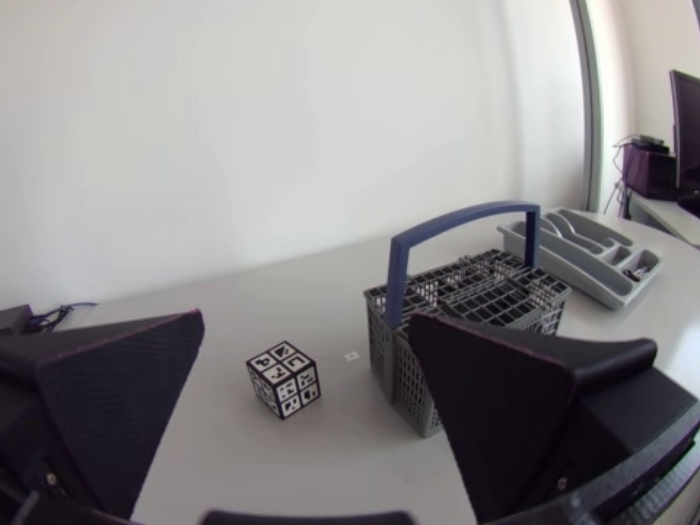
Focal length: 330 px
**Quick one: point (309, 166) nearer the lens than point (219, 317)? Reply YES or NO.**
NO

**Depth ordering question: point (420, 422) in front of point (48, 244) relative to the camera? Reply YES or NO.**
YES

**Compute the depth difference, point (442, 51) minus point (318, 502).**
50 centimeters

